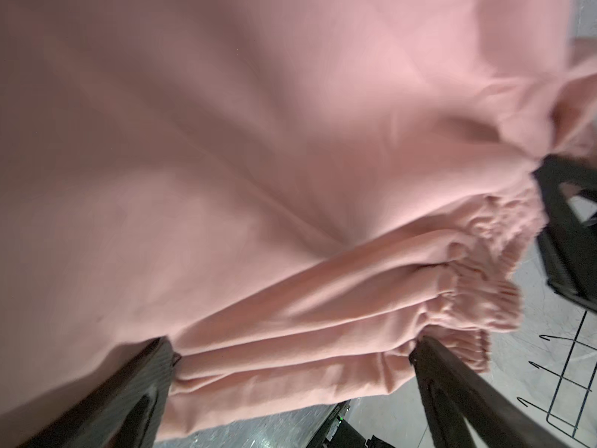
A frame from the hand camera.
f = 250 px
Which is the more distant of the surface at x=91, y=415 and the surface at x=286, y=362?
Probably the surface at x=286, y=362.
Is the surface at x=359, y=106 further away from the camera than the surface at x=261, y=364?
No
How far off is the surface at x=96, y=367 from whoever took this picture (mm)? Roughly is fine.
Roughly 77mm from the viewpoint.
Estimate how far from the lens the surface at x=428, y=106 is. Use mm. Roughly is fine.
Maybe 92mm.
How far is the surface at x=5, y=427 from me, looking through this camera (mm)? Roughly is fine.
67mm.
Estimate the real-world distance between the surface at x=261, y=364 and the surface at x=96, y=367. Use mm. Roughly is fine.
It comes to 57mm.
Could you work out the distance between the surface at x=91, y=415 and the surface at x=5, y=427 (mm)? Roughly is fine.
Around 29mm, point to point.
